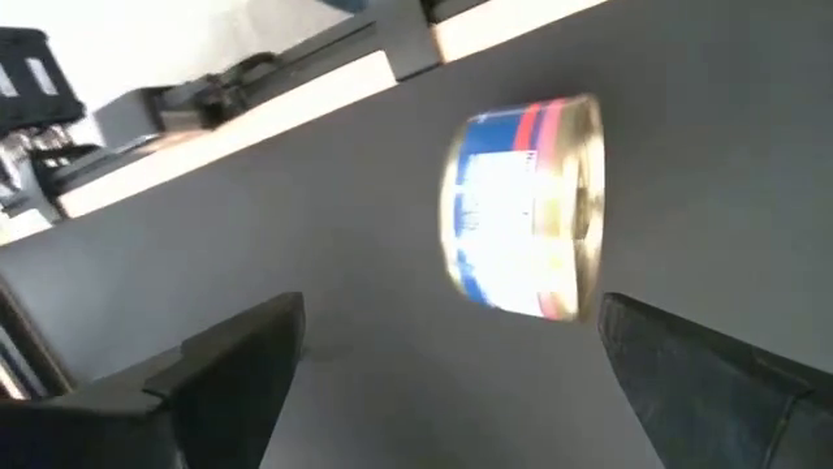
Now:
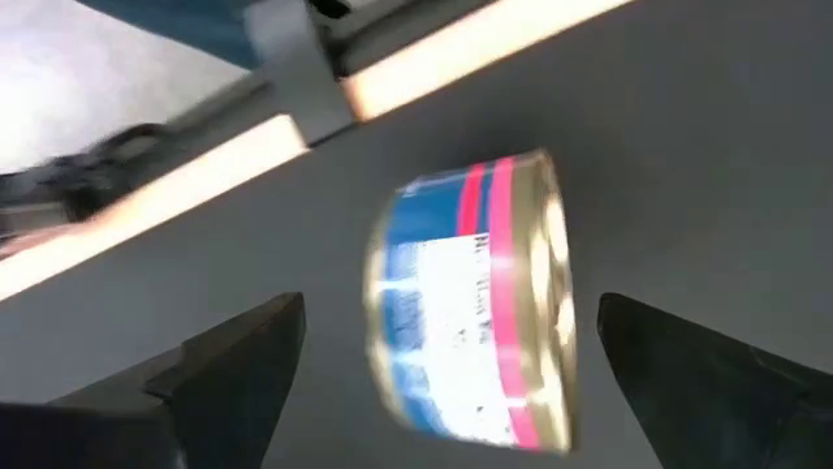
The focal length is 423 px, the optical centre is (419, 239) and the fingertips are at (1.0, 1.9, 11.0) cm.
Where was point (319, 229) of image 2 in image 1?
[401, 150]
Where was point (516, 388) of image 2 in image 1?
[543, 279]
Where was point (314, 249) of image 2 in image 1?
[396, 165]
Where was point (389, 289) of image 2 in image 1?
[460, 190]
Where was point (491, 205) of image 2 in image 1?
[538, 136]
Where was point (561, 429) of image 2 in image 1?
[573, 302]
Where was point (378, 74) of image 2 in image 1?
[460, 22]
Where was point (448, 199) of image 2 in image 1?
[508, 129]
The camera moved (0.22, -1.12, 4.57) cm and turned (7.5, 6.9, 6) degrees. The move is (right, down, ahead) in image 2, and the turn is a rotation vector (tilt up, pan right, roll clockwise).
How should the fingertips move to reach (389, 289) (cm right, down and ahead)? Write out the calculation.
In image 1: (460, 190)
Lens distortion: small
With the camera's turn undone = (460, 190) rotated by (-7.5, -6.9, -6) degrees = (406, 244)
Shift in y = 244 − 289 = -45 px
Pixels from centre = 244 − 239 = 5 px
Depth = (focal length × move down − pixels from centre × move ahead) / shift = (423 × (-1.12) − 5 × 4.57) / (-45) = (-473.76 − 22.85) / (-45) = -496.61 / (-45) = 11.0 cm
Right of the camera = (x − centre x) × depth / focal length = (389 − 419) × 11.0 / 423 = -0.8 cm
Down from the camera = (y − centre y) × depth / focal length = (289 − 239) × 11.0 / 423 = 1.3 cm
Offset = (right, down, depth) − fingertips = (-0.8, 1.3, 11.0) − (1.0, 1.9, 11.0) = (-1.8, -0.6, 0.0) cm
Between the fingers? yes
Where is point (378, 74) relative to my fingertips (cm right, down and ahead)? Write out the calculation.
In image 1: (460, 22)
Lens distortion: small, but the point shifts too little to triangulate reliably
Estimated depth ≈ 16.5 cm
Right of the camera = (x − centre x) × depth / focal length = (378 − 419) × 16.5 / 423 = -1.6 cm
Down from the camera = (y − centre y) × depth / focal length = (74 − 239) × 16.5 / 423 = -6.4 cm
Offset = (right, down, depth) − fingertips = (-1.6, -6.4, 16.5) − (1.0, 1.9, 11.0) = (-2.6, -8.3, 5.5) cm
Between the fingers? no
